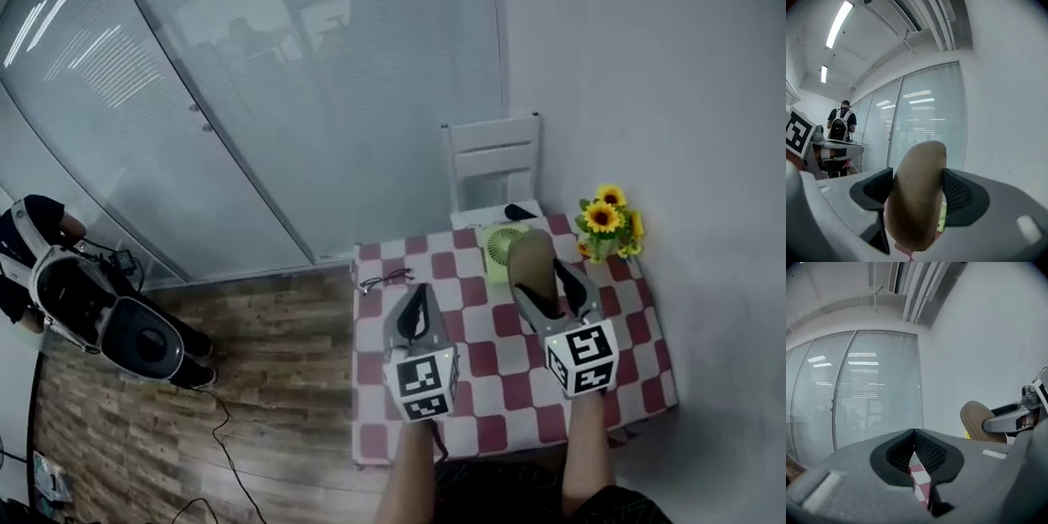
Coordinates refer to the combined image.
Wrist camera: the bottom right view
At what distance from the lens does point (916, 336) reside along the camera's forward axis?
47.19 inches

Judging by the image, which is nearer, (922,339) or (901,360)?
(901,360)

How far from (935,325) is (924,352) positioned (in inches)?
26.45

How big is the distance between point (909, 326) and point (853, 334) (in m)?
1.029

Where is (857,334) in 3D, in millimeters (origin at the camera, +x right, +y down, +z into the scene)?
(-994, -977, 893)

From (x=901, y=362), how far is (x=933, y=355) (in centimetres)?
53.1

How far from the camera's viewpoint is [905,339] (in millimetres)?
1117

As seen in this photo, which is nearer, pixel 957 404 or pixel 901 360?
pixel 957 404

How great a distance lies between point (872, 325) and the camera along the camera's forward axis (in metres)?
0.986

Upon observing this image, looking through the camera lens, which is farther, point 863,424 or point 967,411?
point 863,424

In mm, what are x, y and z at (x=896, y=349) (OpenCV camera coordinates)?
(-294, -648, 1025)

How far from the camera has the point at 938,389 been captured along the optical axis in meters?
1.027

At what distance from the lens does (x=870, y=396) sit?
78.4cm

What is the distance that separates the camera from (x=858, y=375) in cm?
78.8

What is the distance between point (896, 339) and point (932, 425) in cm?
137.6

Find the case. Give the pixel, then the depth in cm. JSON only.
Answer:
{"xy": [976, 420], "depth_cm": 14.0}

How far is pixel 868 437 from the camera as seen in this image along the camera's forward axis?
673mm

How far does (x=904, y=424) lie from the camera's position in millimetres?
820
